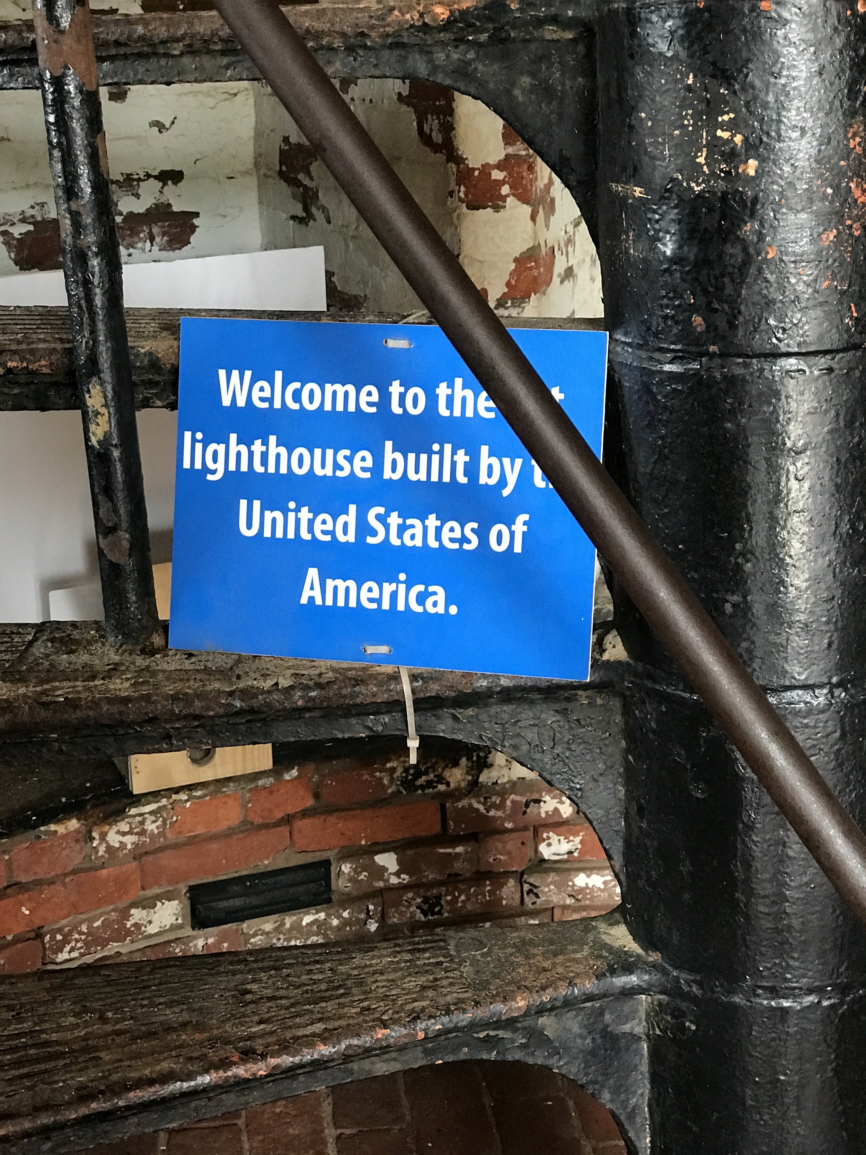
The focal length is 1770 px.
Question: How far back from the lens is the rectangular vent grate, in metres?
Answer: 2.19 meters

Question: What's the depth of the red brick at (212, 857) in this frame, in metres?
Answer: 2.16 meters

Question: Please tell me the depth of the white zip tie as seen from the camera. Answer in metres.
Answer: 1.41 meters

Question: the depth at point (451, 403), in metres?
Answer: 1.39 meters

